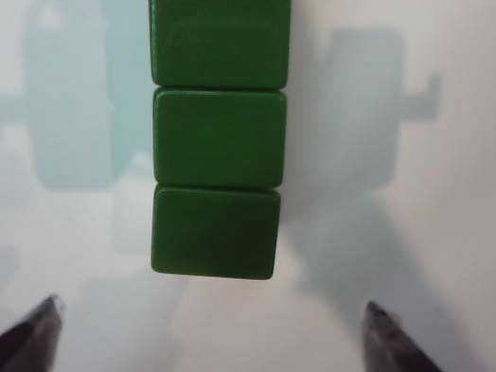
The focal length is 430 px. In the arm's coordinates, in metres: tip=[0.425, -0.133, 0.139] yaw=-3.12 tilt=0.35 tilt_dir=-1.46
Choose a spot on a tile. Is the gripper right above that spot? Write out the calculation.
Tile: at (209, 232)
Going straight down, the gripper lands at: (229, 229)
Offset right in the image ≈ -0.007 m
Offset up in the image ≈ -0.001 m
Image right, in the arm's axes = (cos(yaw), sin(yaw)) = (cos(-3.12), sin(-3.12)) = (-1.000, -0.022)
Image up, in the arm's axes = (-sin(yaw), cos(yaw)) = (0.022, -1.000)
Move = offset right × image right + offset up × image up = -0.007 × (-1.000, -0.022) + (-0.001) × (0.022, -1.000) = (0.007, 0.001) m
New position = tip + move = (0.425, -0.133) + (0.007, 0.001) = (0.432, -0.132) m
Distance to move = √(0.007² + 0.001²) = 0.007 m
Lined up (within 0.02 m)? 0.007 < 0.02, so yes
